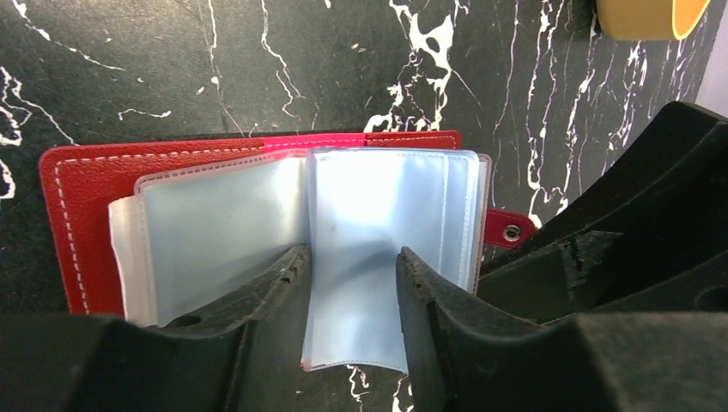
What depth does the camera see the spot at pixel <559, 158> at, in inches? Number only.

10.8

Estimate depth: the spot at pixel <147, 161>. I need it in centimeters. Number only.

10.5

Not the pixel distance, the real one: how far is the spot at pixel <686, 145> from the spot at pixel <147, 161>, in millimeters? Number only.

176

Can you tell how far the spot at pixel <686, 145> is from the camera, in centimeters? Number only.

12.7

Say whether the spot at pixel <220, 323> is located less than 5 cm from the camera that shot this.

nope

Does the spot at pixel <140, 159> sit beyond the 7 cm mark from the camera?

yep

